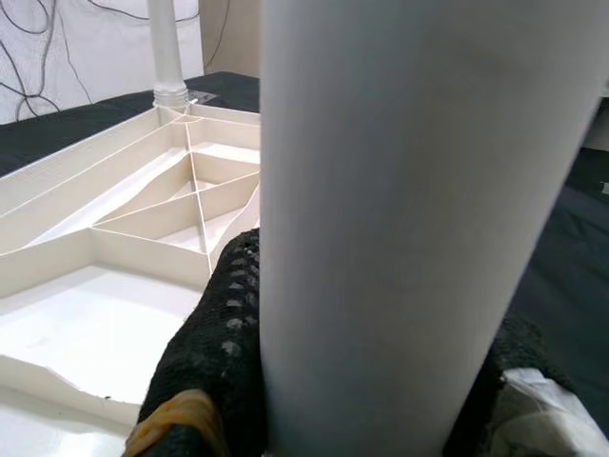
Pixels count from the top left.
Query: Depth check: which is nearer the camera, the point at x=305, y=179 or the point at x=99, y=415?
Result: the point at x=305, y=179
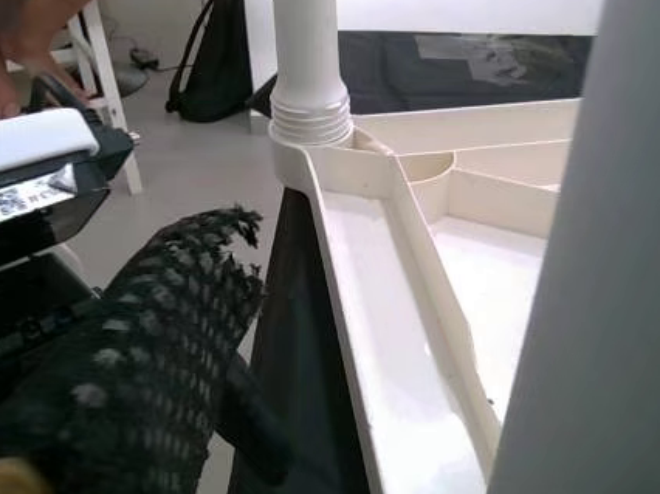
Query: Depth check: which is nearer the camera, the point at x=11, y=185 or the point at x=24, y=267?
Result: the point at x=11, y=185
